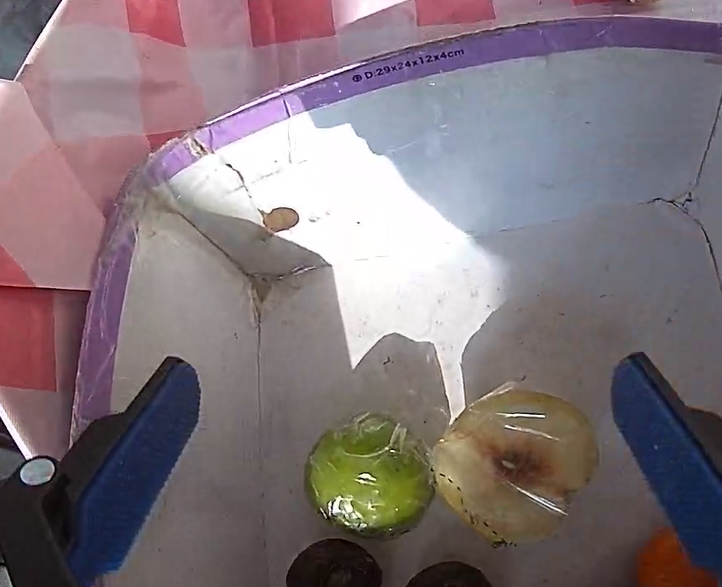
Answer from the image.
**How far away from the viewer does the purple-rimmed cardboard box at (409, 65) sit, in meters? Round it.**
0.17m

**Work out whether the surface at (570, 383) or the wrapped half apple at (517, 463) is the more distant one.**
the surface at (570, 383)

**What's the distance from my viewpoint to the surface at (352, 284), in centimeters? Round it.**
27cm

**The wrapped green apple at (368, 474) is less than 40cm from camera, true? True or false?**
true

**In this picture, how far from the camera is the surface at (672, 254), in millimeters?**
217mm

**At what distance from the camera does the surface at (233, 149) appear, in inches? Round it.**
8in

